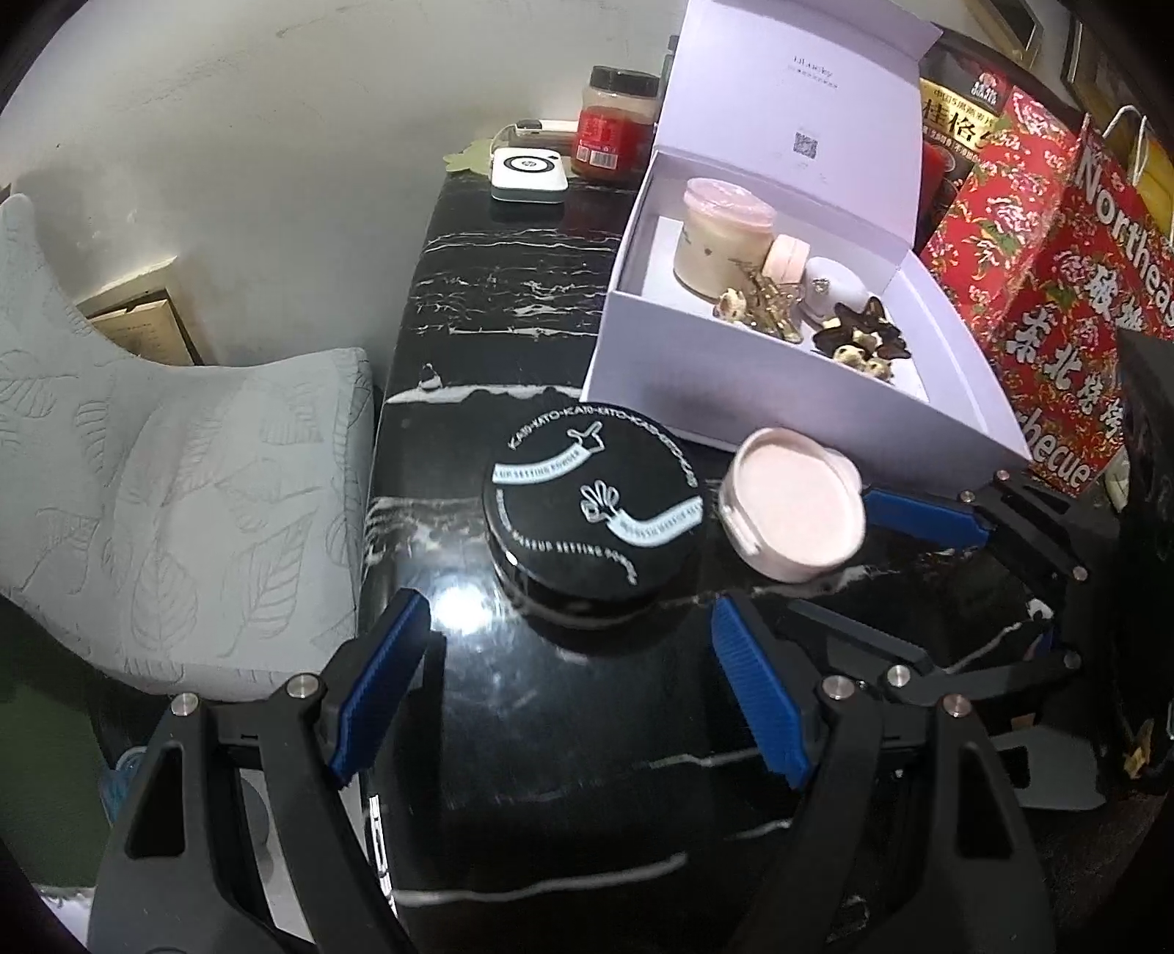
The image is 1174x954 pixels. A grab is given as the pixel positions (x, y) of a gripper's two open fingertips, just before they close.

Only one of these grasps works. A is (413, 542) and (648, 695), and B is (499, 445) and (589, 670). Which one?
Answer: B

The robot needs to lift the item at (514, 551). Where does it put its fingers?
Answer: [[463, 489], [710, 564]]

